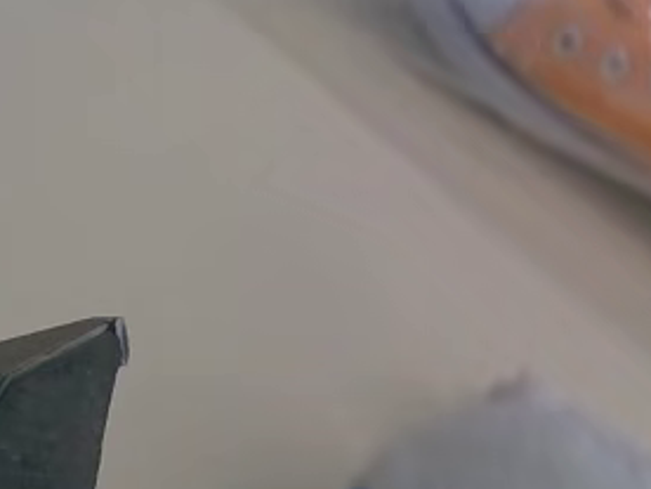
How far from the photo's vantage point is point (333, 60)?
0.36 meters

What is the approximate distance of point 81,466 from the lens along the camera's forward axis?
90mm

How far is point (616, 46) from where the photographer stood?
34.0 centimetres

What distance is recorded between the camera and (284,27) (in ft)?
1.18

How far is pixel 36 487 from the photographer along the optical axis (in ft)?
0.26

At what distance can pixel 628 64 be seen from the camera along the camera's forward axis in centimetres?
33.8

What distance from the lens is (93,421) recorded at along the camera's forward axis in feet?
0.31

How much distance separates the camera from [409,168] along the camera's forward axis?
324mm

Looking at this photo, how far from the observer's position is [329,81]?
34.4 centimetres
